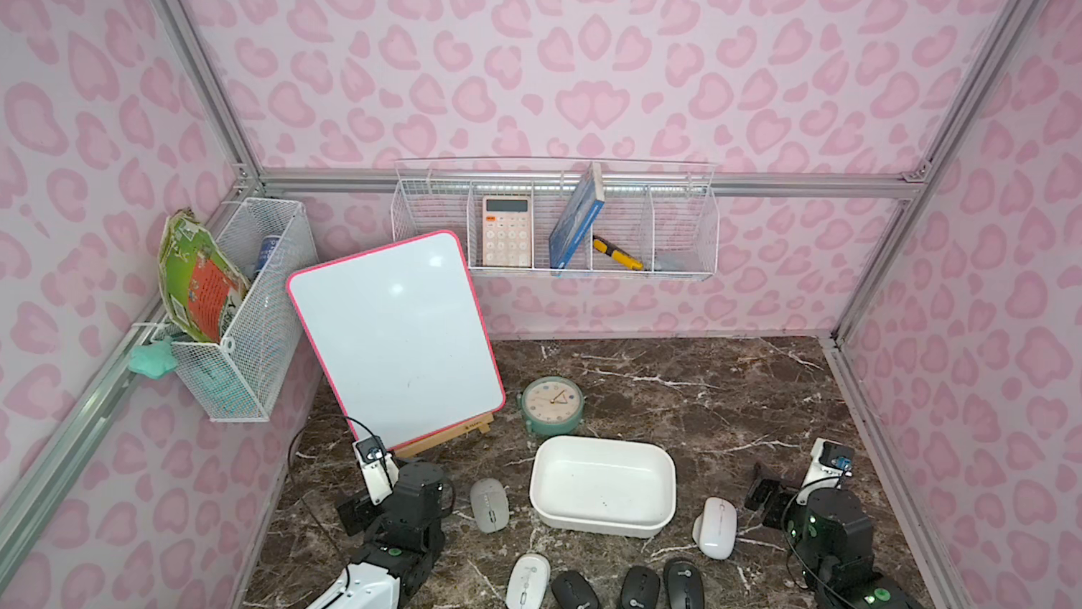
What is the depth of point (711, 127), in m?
0.919
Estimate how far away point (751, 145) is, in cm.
94.3
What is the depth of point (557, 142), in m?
0.938
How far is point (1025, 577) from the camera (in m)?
0.809
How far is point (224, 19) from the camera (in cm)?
78.6
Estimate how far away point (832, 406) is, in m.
1.102
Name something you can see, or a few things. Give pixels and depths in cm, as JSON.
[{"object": "black ribbed mouse", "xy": [684, 581], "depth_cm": 85.5}, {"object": "green red packet", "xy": [202, 287], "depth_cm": 76.3}, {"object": "green clip", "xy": [151, 362], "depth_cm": 62.6}, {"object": "white wire shelf back", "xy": [542, 215], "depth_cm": 101.0}, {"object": "green alarm clock", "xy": [551, 405], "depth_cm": 107.4}, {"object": "white wire basket", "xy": [240, 376], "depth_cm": 74.3}]
